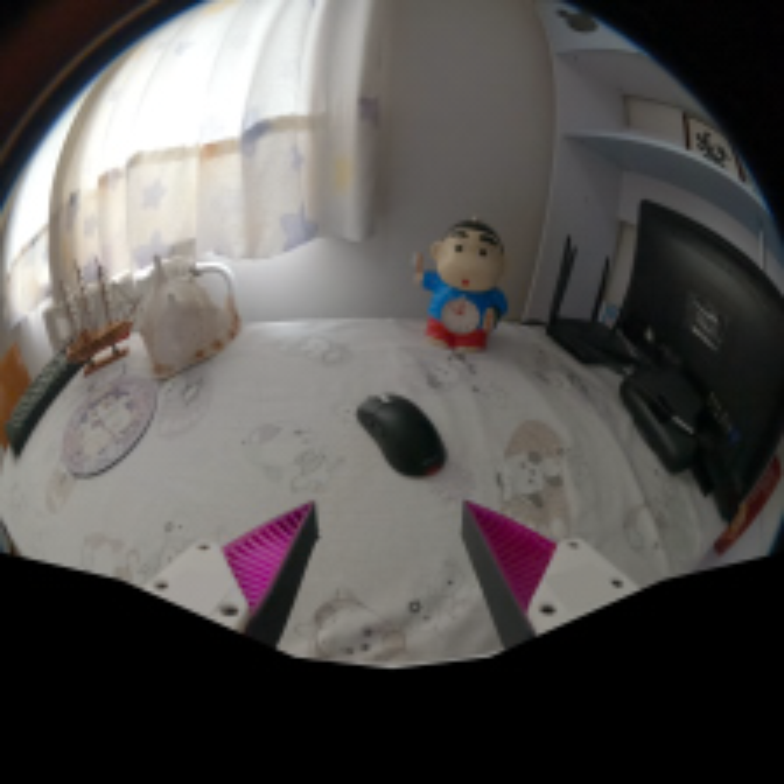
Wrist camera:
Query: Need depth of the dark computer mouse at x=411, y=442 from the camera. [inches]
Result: Its depth is about 12.7in.
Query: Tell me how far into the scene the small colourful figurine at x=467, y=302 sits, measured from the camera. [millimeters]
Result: That's 470mm.
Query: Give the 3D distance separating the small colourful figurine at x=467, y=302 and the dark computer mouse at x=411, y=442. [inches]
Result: Approximately 10.5in.
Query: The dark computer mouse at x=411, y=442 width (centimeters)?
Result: Around 5.8cm, I'd say.
